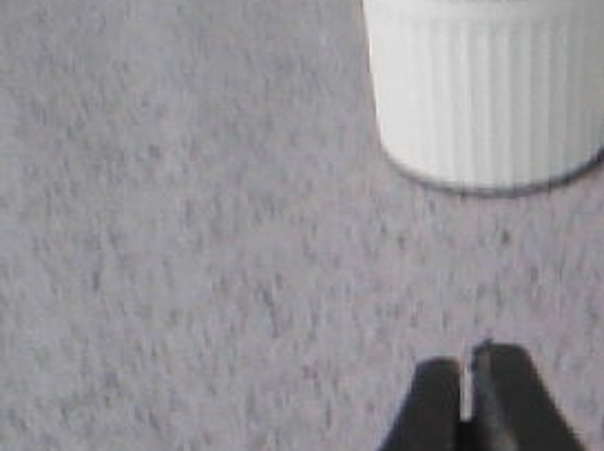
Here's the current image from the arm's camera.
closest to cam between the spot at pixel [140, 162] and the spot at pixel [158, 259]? Closer: the spot at pixel [158, 259]
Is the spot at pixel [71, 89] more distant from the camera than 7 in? yes
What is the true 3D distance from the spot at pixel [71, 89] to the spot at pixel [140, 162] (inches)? The distance is about 2.6 in.
